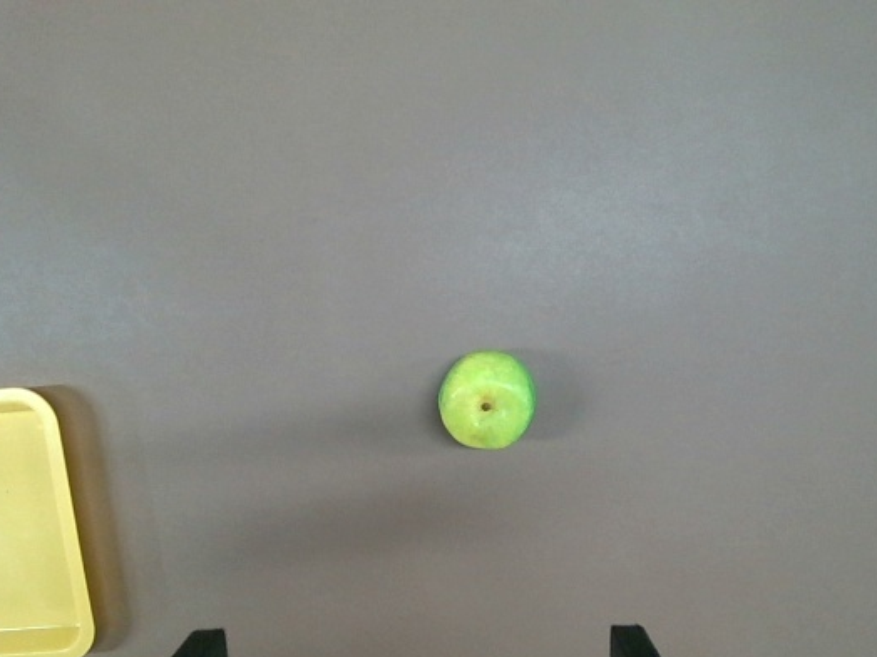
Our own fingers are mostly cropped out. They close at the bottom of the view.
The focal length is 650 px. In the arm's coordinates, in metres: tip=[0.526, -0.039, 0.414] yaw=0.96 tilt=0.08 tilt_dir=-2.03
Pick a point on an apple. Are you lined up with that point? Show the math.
Apple: pixel (487, 400)
Where the gripper would land: (481, 421)
Offset right in the picture ≈ 0.005 m
Offset up in the picture ≈ 0.017 m
Picture right, in the arm's axes = (cos(yaw), sin(yaw)) = (cos(0.96), sin(0.96)) = (0.574, 0.819)
Picture up, in the arm's axes = (-sin(yaw), cos(yaw)) = (-0.819, 0.574)
Move = offset right · picture right + offset up · picture up = 0.005 · (0.574, 0.819) + 0.017 · (-0.819, 0.574) = (-0.011, 0.014) m
Target = tip + move = (0.526, -0.039) + (-0.011, 0.014) = (0.515, -0.025) m
Distance to move = √((-0.011)² + 0.014²) = 0.018 m
Lined up (within 0.02 m)? 0.018 < 0.02, so yes
